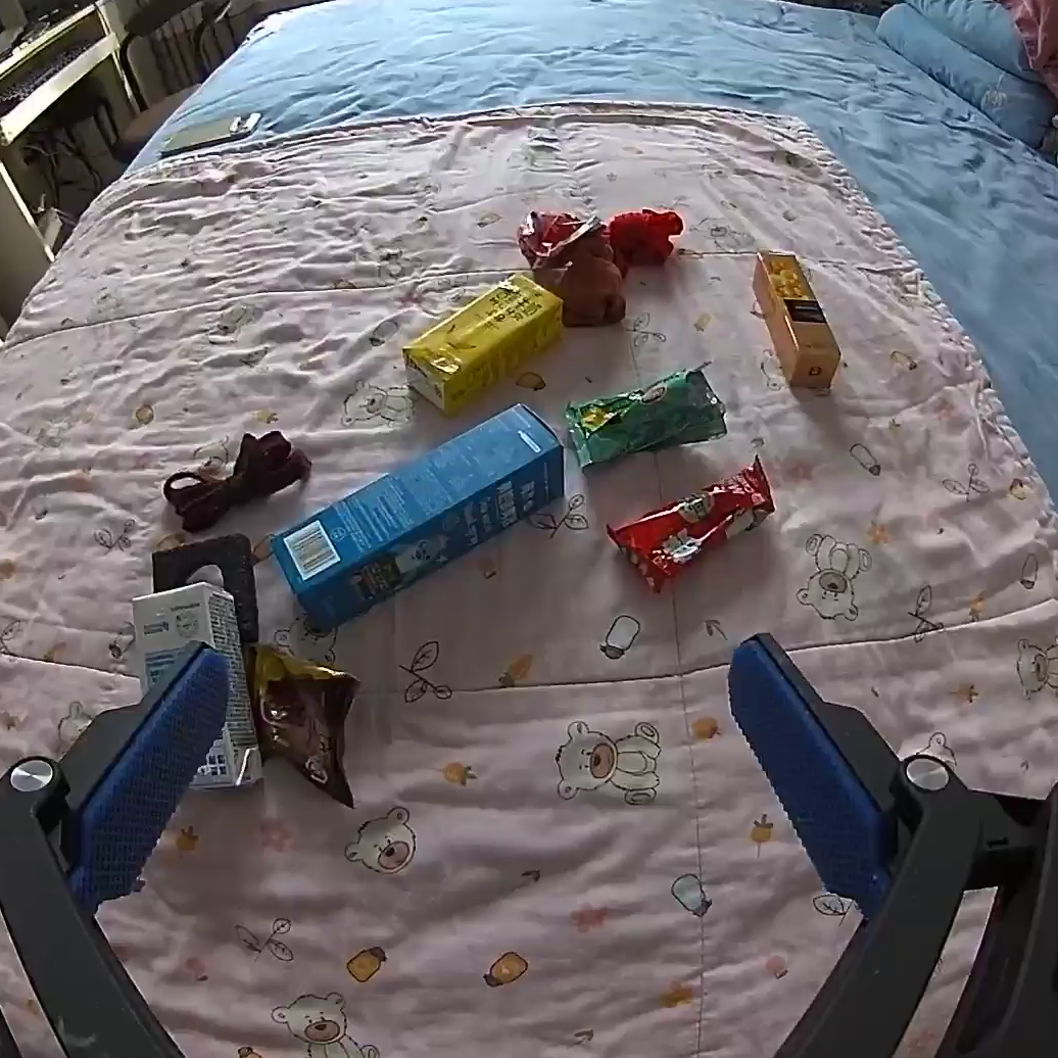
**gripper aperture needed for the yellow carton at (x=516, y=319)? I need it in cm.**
~5.8 cm

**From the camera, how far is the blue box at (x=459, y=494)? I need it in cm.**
~35.2 cm

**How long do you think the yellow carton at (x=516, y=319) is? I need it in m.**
~0.128 m

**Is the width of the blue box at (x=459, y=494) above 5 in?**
no

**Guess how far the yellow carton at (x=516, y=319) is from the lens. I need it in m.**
~0.450 m

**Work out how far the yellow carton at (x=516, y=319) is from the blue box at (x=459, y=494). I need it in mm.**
~163 mm

